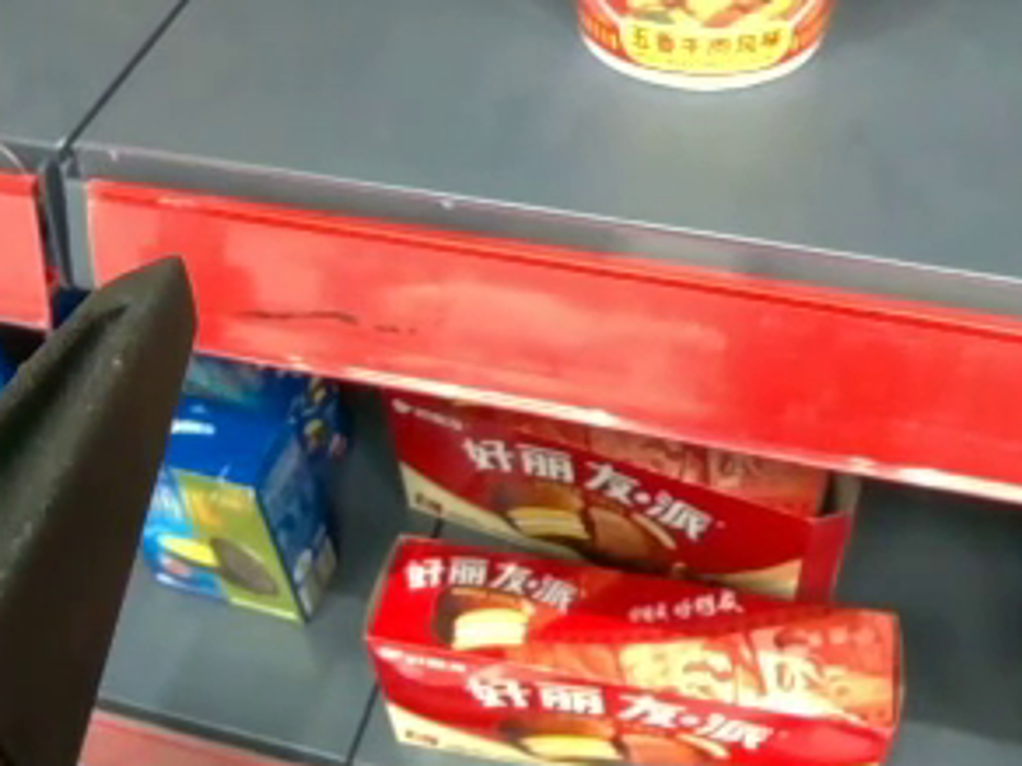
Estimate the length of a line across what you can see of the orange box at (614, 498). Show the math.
Physical span ≈ 25.2 cm
Edges: (400, 459), (844, 541)
Apparent span = √((844 − 400)² + (541 − 459)²) = 452 px
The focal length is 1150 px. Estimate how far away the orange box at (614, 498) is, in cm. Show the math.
Distance = focal length × physical span ÷ apparent span = 1150 × 25.2 ÷ 452 = 64.1 cm
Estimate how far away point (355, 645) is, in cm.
64.9
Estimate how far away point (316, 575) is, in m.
0.654
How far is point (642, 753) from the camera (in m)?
0.560
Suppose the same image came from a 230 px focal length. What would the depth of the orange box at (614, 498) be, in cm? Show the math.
Distance = focal length × physical span ÷ apparent span = 230 × 25.2 ÷ 452 = 12.8 cm
